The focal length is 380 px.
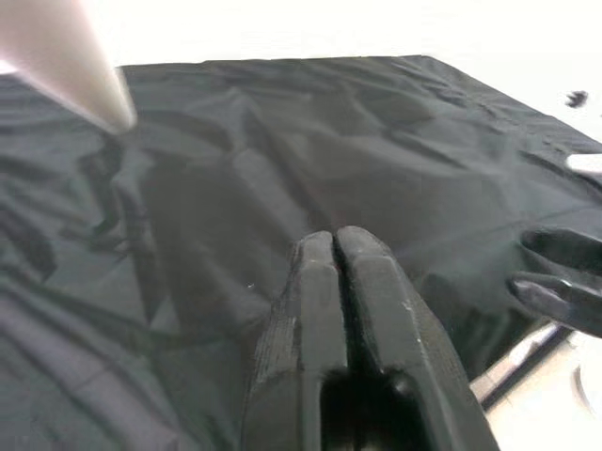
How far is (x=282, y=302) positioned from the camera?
0.226 ft

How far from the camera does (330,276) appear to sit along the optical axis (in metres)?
0.07

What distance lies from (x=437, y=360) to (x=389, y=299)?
0.039 feet

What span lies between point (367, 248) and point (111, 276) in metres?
0.20

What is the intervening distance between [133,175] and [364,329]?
0.912ft

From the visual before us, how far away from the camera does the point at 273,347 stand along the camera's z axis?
0.06m

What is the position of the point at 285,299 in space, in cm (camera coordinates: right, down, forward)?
(-0.3, 1.3, 6.9)

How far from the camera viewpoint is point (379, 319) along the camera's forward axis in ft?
0.20

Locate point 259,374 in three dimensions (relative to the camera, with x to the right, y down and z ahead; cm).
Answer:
(-0.7, 2.3, 6.0)

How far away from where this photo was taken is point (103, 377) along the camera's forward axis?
18.3 cm

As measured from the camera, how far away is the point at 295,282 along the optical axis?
0.07 metres

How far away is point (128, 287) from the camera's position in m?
0.22

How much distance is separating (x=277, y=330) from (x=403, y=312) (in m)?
0.02

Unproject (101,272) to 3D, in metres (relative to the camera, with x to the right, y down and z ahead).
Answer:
(-0.121, 0.028, 0.227)

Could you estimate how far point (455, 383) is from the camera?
5.7 cm

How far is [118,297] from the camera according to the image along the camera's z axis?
0.22 meters
